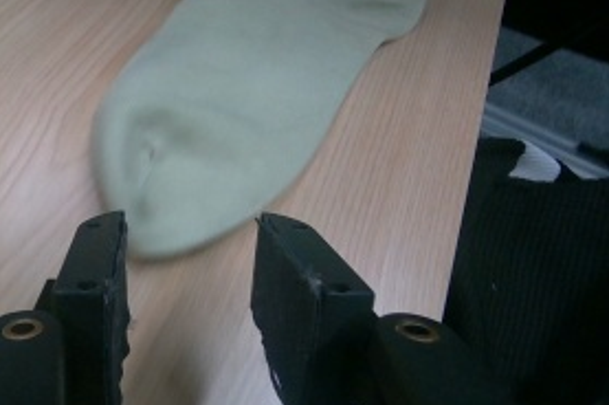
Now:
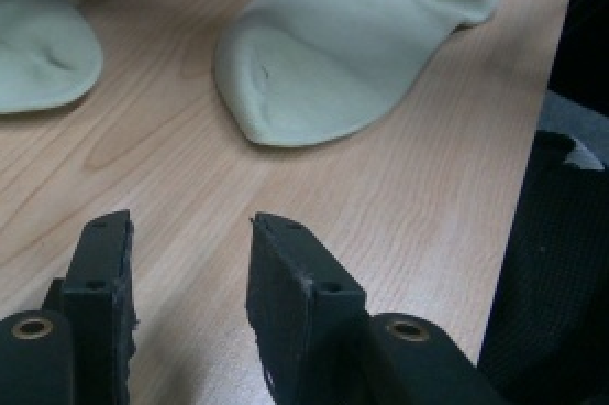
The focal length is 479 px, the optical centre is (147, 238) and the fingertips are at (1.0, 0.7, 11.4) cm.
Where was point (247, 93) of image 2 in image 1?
[123, 189]
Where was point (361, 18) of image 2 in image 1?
[268, 53]
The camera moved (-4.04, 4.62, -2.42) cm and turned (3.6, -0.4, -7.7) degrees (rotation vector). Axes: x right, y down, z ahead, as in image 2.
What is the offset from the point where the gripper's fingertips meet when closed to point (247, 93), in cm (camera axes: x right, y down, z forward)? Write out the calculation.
Same point in image 1: (123, 189)
Lens distortion: small
With the camera's turn undone = (123, 189) rotated by (-3.6, 0.4, 7.7) degrees = (131, 217)
Disparity in y = 217 - 93 = 124 px
Pixels from centre = 217 - 238 = -21 px
Depth = (focal length * move down - pixels from centre * move ahead) / disparity = (479 * 4.62 - (-21) * (-2.42)) / 124 = (2212.98 - 50.82) / 124 = 2162.16 / 124 = 17.4 cm
Right of the camera = (x - centre x) * depth / focal length = (247 - 147) * 17.4 / 479 = 3.6 cm
Down from the camera = (y - centre y) * depth / focal length = (93 - 238) * 17.4 / 479 = -5.3 cm
From the fingertips = (right, down, depth) - fingertips = (3.6, -5.3, 17.4) - (1.0, 0.7, 11.4) = (2.6, -6.0, 6.0) cm
Is that point where the fingertips would close? no
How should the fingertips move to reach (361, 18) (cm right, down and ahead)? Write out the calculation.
Same point in image 1: (268, 53)
Lens distortion: small
With the camera's turn undone = (268, 53) rotated by (-3.6, 0.4, 7.7) degrees = (290, 104)
Disparity in y = 104 - 18 = 86 px
Pixels from centre = 104 - 238 = -134 px
Depth = (focal length * move down - pixels from centre * move ahead) / disparity = (479 * 4.62 - (-134) * (-2.42)) / 86 = (2212.98 - 324.28) / 86 = 1888.7 / 86 = 22.0 cm
Right of the camera = (x - centre x) * depth / focal length = (361 - 147) * 22.0 / 479 = 9.8 cm
Down from the camera = (y - centre y) * depth / focal length = (18 - 238) * 22.0 / 479 = -10.1 cm
From the fingertips = (right, down, depth) - fingertips = (9.8, -10.1, 22.0) - (1.0, 0.7, 11.4) = (8.8, -10.8, 10.6) cm
Is that point where the fingertips would close? no
